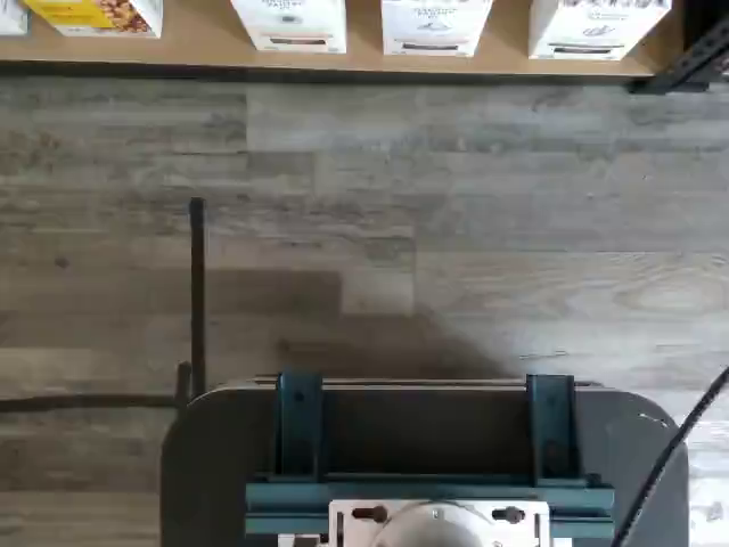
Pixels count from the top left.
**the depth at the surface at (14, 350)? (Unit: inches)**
39.5 in.

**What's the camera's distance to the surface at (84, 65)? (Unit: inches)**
37.6 in.

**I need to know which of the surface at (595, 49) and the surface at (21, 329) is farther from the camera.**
The surface at (21, 329).

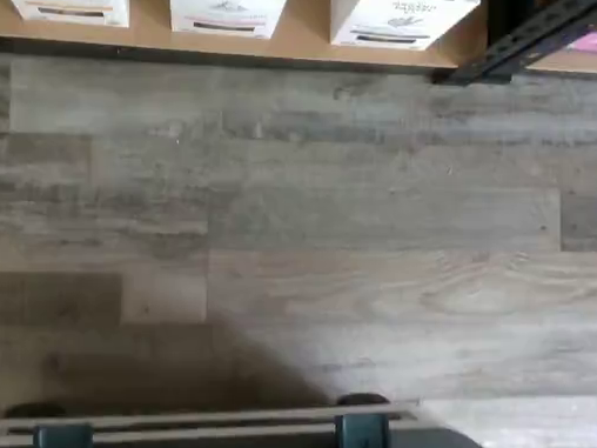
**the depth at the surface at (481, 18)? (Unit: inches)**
35.3 in.

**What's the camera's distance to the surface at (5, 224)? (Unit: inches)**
34.3 in.

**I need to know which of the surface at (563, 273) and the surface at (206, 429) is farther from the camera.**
The surface at (563, 273).

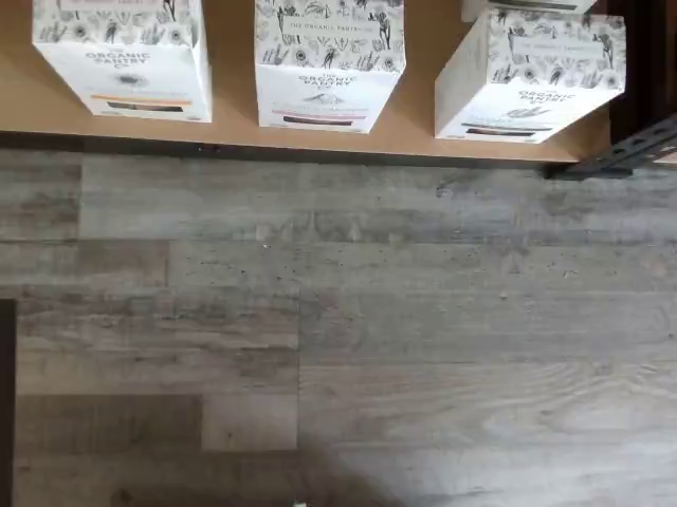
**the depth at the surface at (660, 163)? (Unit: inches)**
30.0 in.

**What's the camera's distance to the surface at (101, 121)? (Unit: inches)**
25.8 in.

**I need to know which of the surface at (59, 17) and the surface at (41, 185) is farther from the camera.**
The surface at (41, 185).

